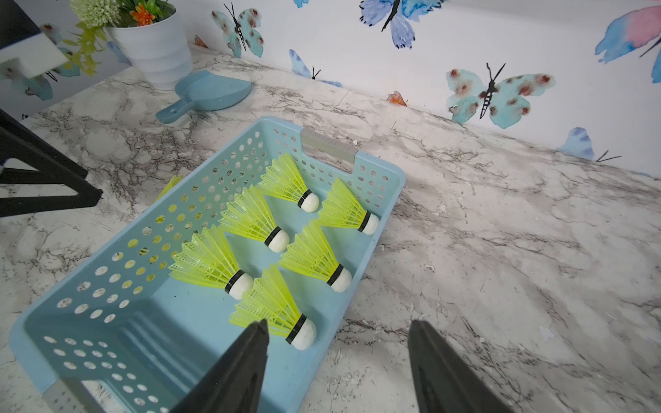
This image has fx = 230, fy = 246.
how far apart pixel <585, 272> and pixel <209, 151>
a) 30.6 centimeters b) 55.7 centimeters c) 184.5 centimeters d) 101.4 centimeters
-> b)
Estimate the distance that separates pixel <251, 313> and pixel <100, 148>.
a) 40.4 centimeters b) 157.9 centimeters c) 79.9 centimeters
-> a)
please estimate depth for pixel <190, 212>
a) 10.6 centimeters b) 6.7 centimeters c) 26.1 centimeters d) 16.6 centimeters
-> c)
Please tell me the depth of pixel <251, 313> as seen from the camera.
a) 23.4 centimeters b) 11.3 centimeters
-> a)
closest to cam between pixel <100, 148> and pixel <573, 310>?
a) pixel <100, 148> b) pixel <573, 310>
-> b)
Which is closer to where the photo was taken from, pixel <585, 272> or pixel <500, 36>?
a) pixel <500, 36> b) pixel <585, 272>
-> b)
